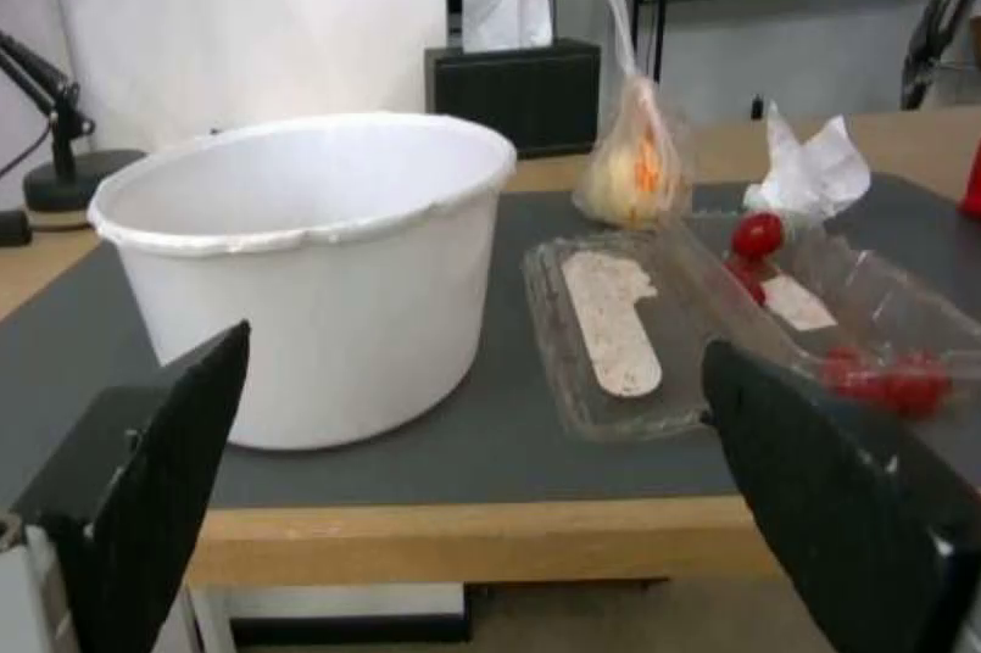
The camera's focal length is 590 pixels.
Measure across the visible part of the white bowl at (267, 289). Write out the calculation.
Actual size ~ 17.4 cm
Edges: (140, 311), (489, 253)
Size in the image = sqrt((489 - 140)**2 + (311 - 253)**2) = 354 px
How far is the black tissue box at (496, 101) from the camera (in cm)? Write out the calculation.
Actual size ~ 20.2 cm
Edges: (427, 107), (597, 94)
Size in the image = sqrt((597 - 427)**2 + (107 - 94)**2) = 170 px
Depth = focal length * actual size / size in the image = 590 * 20.2 / 170 = 70.1 cm
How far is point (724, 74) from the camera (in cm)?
290.8
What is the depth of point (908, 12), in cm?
275.9
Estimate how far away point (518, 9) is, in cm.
71.8
